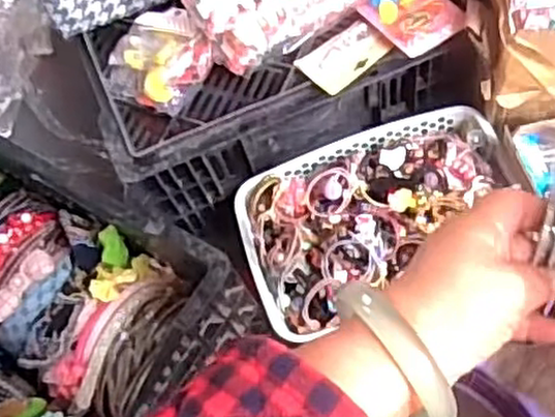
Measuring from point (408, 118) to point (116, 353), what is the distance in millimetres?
403

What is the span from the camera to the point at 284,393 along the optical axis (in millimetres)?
283

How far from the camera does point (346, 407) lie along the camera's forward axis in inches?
10.99

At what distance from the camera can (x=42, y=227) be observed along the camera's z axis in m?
0.758

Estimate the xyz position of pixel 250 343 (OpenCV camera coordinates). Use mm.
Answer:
(-9, 55, 307)

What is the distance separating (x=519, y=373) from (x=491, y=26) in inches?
13.23

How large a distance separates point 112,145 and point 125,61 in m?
0.083

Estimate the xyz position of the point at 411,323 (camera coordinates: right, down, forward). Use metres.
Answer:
(0.056, 0.047, 0.299)

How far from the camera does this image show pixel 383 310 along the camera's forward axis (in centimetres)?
30.6

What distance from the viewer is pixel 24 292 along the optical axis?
729 mm

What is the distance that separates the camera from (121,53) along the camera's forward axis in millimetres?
752

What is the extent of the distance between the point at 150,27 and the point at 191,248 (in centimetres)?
26.5

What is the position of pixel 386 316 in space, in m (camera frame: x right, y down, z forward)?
(0.046, 0.045, 0.305)

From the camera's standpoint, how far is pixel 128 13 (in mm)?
790

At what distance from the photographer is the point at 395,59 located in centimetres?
75.2

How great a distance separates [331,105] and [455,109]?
158mm

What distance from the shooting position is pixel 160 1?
0.788 metres
